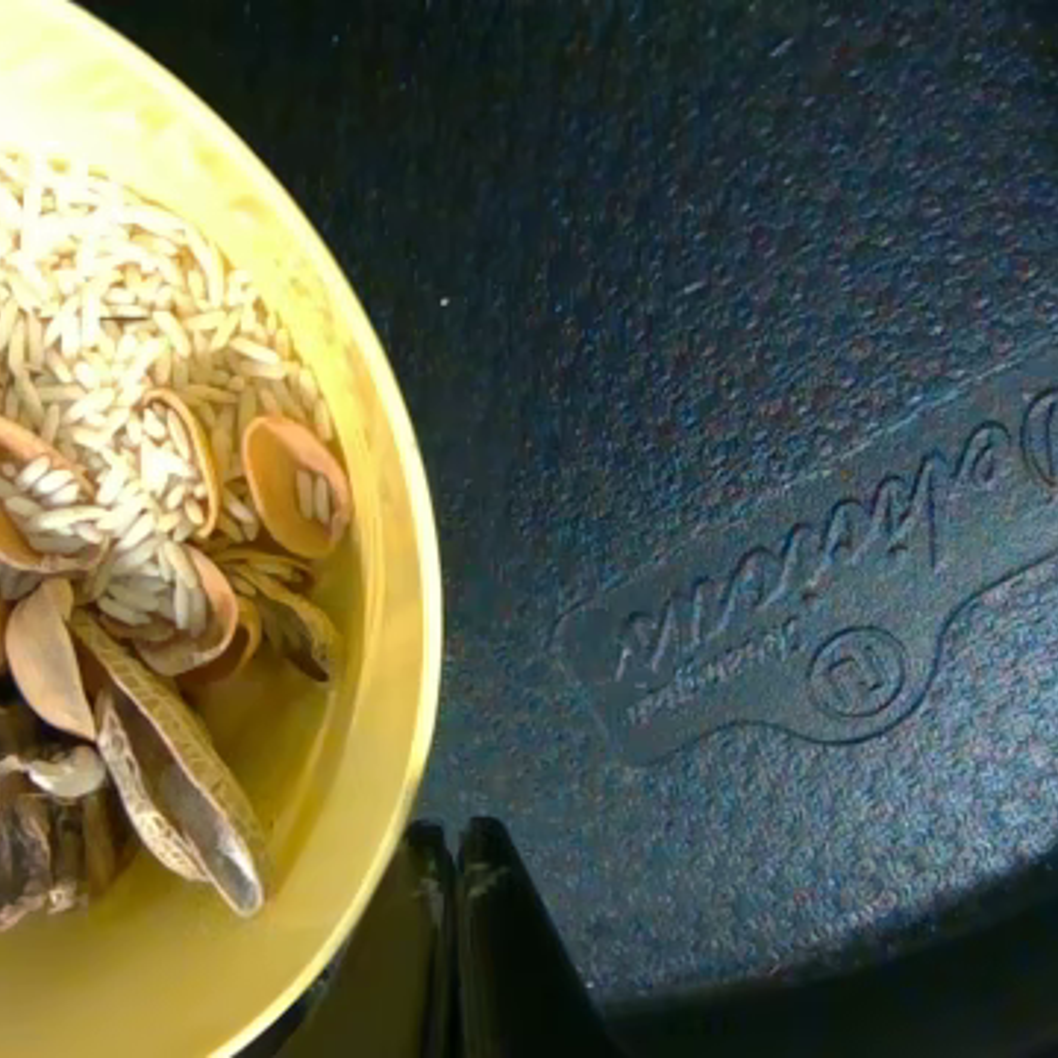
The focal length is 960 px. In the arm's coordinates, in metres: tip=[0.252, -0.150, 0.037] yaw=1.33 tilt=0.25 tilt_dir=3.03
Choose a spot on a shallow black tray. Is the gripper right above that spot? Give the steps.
Shallow black tray: pixel (918, 280)
Going straight down, the gripper lands at: (471, 704)
Error right in the image ≈ 0.057 m
Error up in the image ≈ 0.060 m
Image right, in the arm's axes = (cos(yaw), sin(yaw)) = (cos(1.33), sin(1.33)) = (0.238, 0.971)
Image up, in the arm's axes = (-sin(yaw), cos(yaw)) = (-0.971, 0.238)
Move = error right × image right + error up × image up = 0.057 × (0.238, 0.971) + 0.060 × (-0.971, 0.238) = (-0.045, 0.070) m
Goal = tip + move = (0.252, -0.150) + (-0.045, 0.070) = (0.207, -0.080) m
Length of the move = √((-0.045)² + 0.070²) = 0.083 m
Lined up (within 0.02 m)? 0.083 ≥ 0.02, so no
